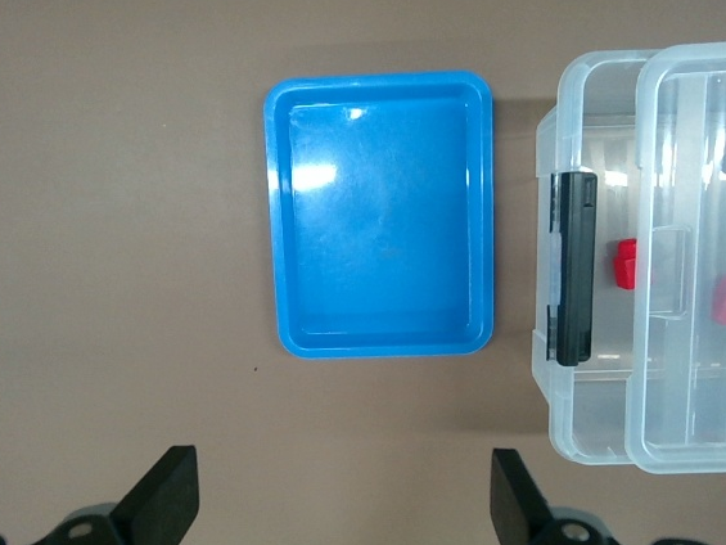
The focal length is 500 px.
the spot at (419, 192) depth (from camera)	62 cm
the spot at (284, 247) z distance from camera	61 cm
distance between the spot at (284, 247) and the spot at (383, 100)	21 cm
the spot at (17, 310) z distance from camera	66 cm
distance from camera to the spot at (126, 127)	62 cm
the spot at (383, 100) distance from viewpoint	60 cm
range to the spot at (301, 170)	62 cm
